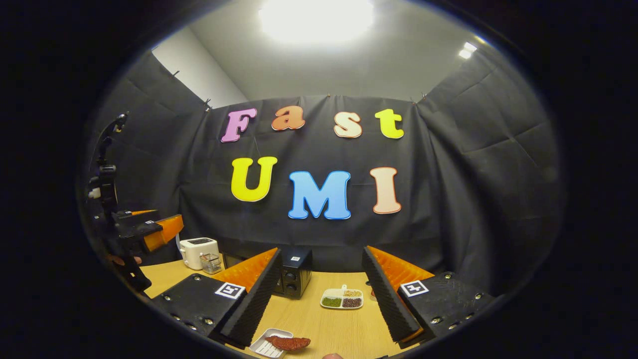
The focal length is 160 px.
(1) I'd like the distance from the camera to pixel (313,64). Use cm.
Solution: I'd say 157.5 centimetres.
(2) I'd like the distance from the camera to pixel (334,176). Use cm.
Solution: I'd say 88.8 centimetres.
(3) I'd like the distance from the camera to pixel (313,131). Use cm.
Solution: I'd say 97.6 centimetres.
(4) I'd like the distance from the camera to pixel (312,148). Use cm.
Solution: I'd say 94.4 centimetres.
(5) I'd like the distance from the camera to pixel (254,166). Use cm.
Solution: I'd say 94.0 centimetres.
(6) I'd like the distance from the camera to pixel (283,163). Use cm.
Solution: I'd say 93.5 centimetres.
